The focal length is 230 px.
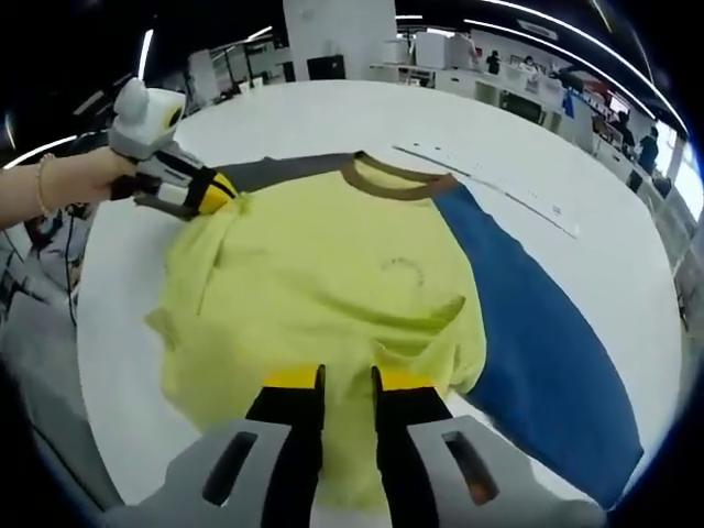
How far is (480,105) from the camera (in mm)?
530

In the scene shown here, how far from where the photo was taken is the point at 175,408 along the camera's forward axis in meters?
0.116

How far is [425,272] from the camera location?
0.169m

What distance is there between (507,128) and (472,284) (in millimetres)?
521

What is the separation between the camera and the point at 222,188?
226 mm

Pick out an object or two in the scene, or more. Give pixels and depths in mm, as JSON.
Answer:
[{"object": "blue panel", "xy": [528, 330], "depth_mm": 130}, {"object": "thin white strip", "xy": [495, 189], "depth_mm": 239}, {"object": "yellow-green garment", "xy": [330, 275], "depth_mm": 176}, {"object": "white worktop", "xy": [275, 121], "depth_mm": 471}]

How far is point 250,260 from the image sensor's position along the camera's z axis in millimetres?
185

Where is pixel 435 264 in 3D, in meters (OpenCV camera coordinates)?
(0.067, 0.000, 0.172)

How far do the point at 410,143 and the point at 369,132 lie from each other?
8.3 cm

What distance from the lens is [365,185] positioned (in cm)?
24.8

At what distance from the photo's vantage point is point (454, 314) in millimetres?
132

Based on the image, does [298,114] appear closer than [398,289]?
No

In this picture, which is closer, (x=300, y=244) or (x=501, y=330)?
(x=501, y=330)

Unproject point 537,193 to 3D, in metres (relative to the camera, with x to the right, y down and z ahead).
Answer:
(0.264, -0.099, 0.235)

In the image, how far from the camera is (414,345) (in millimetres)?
132

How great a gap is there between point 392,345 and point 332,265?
7.8 cm

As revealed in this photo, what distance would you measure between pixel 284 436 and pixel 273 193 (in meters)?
0.252

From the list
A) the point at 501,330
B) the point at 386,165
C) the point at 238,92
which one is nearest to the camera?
the point at 501,330
